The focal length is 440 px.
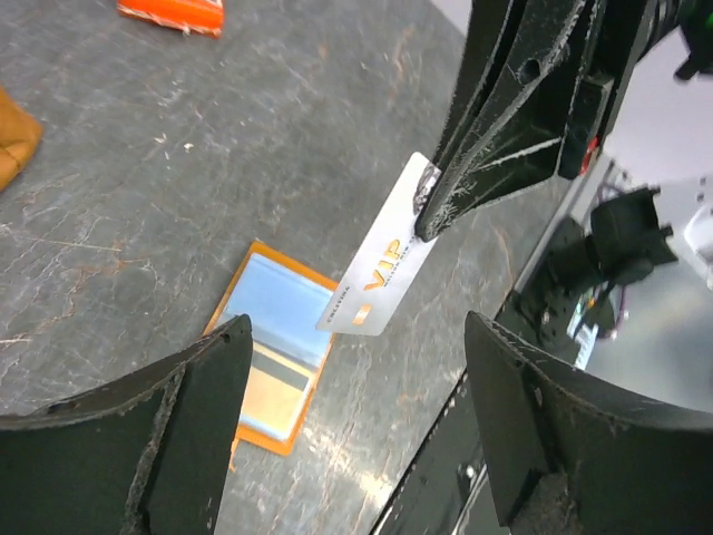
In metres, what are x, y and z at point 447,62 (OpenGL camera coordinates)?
(0.125, 0.306, -0.645)

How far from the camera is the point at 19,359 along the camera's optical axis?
0.980 ft

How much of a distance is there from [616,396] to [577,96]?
0.514 ft

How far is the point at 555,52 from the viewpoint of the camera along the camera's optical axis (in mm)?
166

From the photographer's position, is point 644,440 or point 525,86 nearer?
point 644,440

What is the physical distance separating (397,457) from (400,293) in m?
0.229

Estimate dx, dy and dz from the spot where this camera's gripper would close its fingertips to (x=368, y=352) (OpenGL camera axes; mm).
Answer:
(7, -60, -264)

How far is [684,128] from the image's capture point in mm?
648

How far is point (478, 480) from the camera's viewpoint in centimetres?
40.6

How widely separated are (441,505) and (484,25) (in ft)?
1.228

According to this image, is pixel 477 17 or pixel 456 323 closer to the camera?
pixel 477 17

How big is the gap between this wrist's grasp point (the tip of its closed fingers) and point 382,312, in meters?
0.069

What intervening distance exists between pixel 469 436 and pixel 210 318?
269 mm

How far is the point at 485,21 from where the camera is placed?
0.598 ft

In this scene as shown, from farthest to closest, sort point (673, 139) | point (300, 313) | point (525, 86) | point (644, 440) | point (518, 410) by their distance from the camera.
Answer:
1. point (673, 139)
2. point (300, 313)
3. point (525, 86)
4. point (518, 410)
5. point (644, 440)

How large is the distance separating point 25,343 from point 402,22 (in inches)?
23.95

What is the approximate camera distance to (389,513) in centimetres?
36.6

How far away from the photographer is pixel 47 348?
0.308m

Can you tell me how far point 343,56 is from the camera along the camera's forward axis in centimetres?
55.5

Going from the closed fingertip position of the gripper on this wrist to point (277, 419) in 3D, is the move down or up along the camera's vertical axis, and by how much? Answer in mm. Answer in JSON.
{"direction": "down", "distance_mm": 100}

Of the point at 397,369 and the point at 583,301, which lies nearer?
the point at 397,369

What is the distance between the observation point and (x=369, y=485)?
0.368 meters

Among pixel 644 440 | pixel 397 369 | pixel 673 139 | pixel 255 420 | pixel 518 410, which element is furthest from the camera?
pixel 673 139

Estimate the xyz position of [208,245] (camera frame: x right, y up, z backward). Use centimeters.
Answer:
(-13.7, 2.0, -38.6)

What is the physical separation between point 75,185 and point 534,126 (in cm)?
35.3

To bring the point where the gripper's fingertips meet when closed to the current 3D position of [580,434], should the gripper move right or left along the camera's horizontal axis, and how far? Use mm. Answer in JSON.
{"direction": "right", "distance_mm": 38}

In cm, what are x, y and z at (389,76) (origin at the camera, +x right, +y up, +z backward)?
(3.5, 25.6, -57.8)
